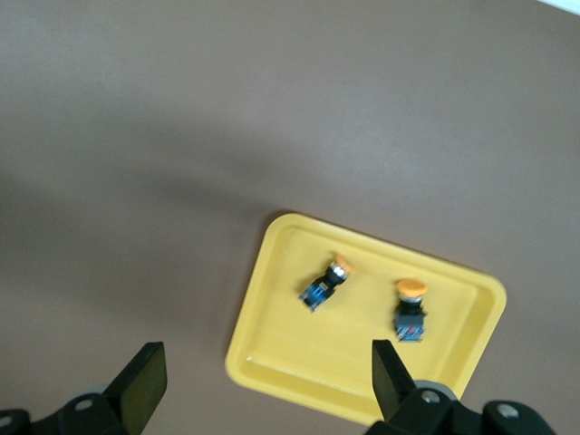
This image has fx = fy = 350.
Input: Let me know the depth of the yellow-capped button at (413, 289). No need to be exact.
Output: I'd say 0.46 m.
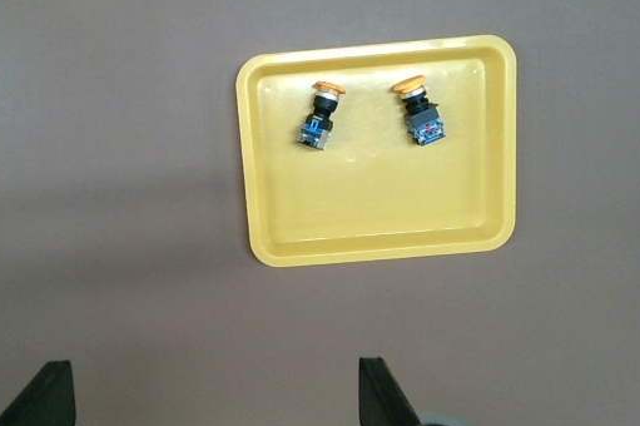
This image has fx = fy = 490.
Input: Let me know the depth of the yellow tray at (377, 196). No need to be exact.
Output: I'd say 0.62 m.
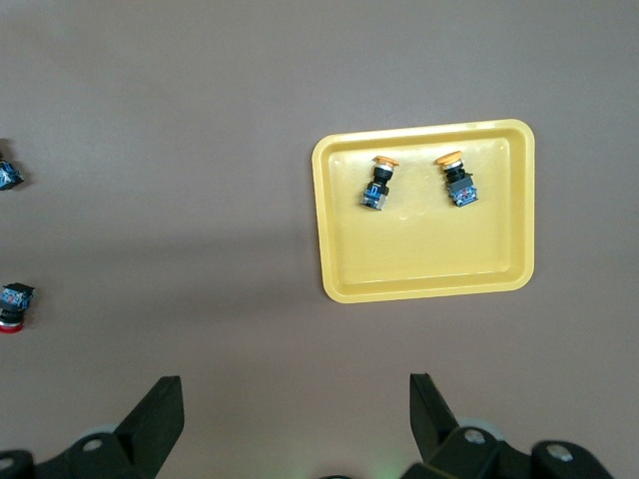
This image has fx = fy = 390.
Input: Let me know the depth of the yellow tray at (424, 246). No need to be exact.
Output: I'd say 0.63 m.
